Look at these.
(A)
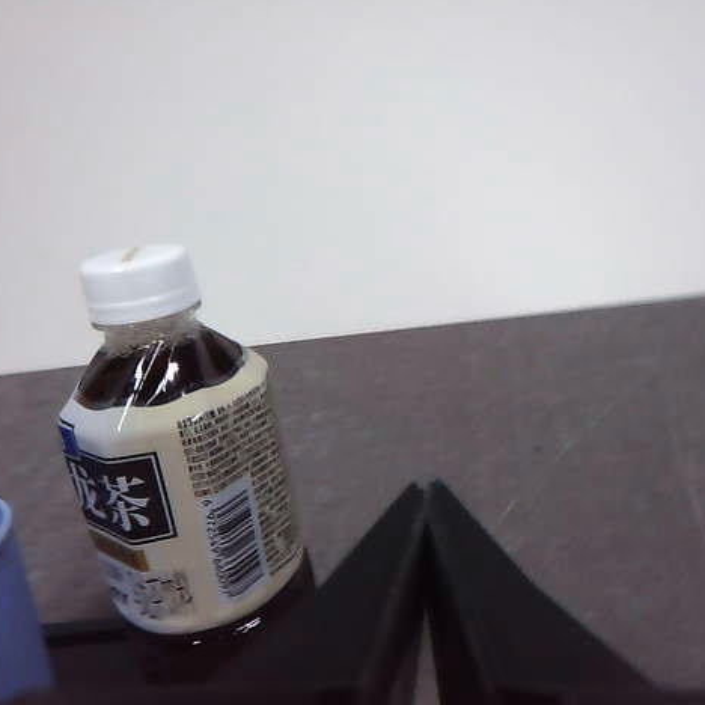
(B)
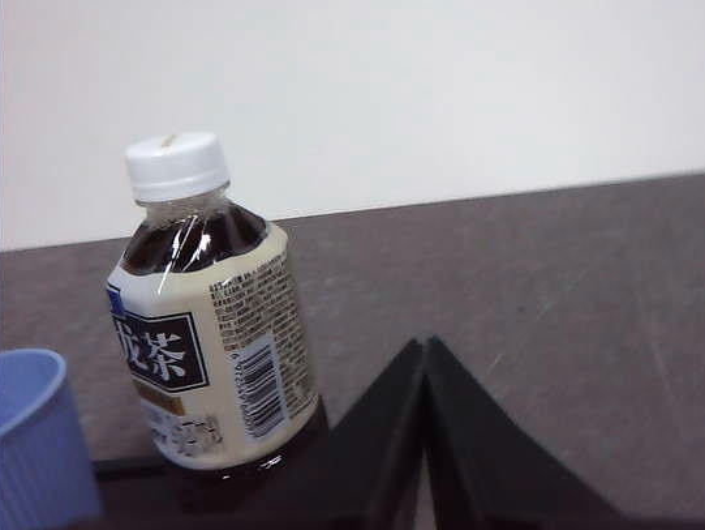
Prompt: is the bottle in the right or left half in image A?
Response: Left

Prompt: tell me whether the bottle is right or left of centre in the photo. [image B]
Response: Left

